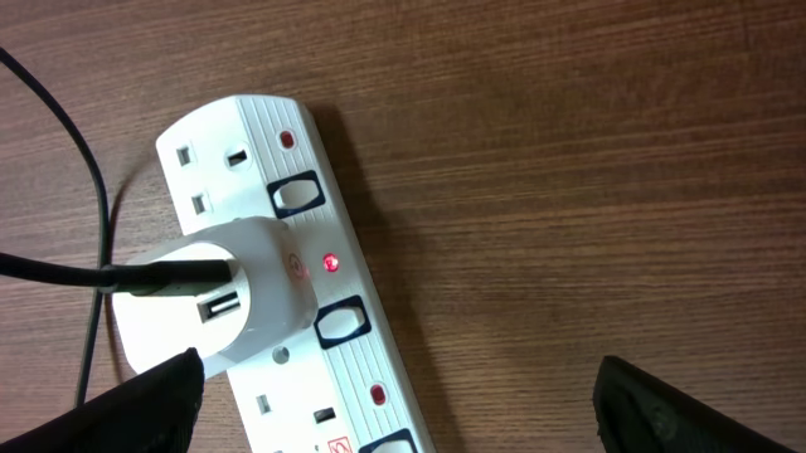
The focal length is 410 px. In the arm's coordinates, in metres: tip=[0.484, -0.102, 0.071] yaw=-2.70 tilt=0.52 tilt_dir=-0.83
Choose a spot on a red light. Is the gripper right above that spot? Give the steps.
Red light: pixel (331, 259)
Spot straight below the gripper: (430, 319)
Error right in the picture ≈ -0.038 m
Error up in the picture ≈ 0.025 m
Picture right, in the arm's axes = (cos(yaw), sin(yaw)) = (cos(-2.70), sin(-2.70)) = (-0.904, -0.427)
Picture up, in the arm's axes = (-sin(yaw), cos(yaw)) = (0.427, -0.904)
Move = error right * picture right + error up * picture up = -0.038 * (-0.904, -0.427) + 0.025 * (0.427, -0.904) = (0.045, -0.006) m
New position = tip + move = (0.484, -0.102) + (0.045, -0.006) = (0.529, -0.108) m
Distance to move = sqrt(0.045^2 + (-0.006)^2) = 0.045 m
Lined up (within 0.02 m)? 0.045 >= 0.02, so no
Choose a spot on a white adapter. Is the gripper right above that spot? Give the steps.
White adapter: pixel (231, 321)
Spot straight below the gripper: (430, 319)
Error right in the picture ≈ -0.057 m
Error up in the picture ≈ 0.006 m
Picture right, in the arm's axes = (cos(yaw), sin(yaw)) = (cos(-2.70), sin(-2.70)) = (-0.904, -0.427)
Picture up, in the arm's axes = (-sin(yaw), cos(yaw)) = (0.427, -0.904)
Move = error right * picture right + error up * picture up = -0.057 * (-0.904, -0.427) + 0.006 * (0.427, -0.904) = (0.054, 0.019) m
New position = tip + move = (0.484, -0.102) + (0.054, 0.019) = (0.538, -0.083) m
Distance to move = sqrt(0.054^2 + 0.019^2) = 0.057 m
Lined up (within 0.02 m)? 0.057 >= 0.02, so no
